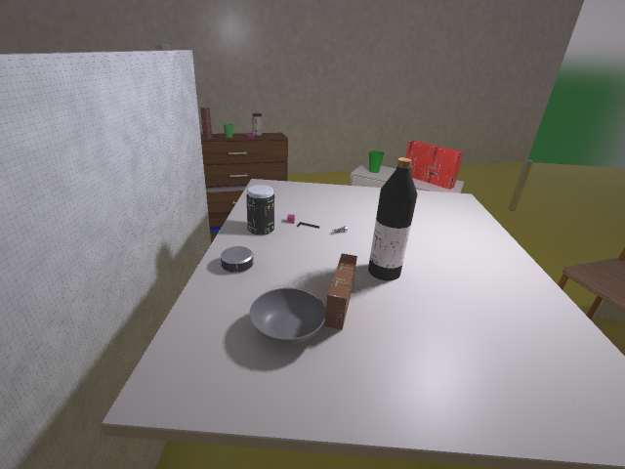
The camera sees the bottle at 393,223 at a depth of 83.4 centimetres.
The camera sees the can at 236,259 at a depth of 89.9 centimetres.
The camera sees the bowl at 287,315 at a depth of 76.9 centimetres.
The camera sees the point at 364,359 at a depth of 67.8 centimetres.
The camera sees the jar at 260,209 at a depth of 104.2 centimetres.
The camera sees the point at 464,277 at a depth of 94.3 centimetres.
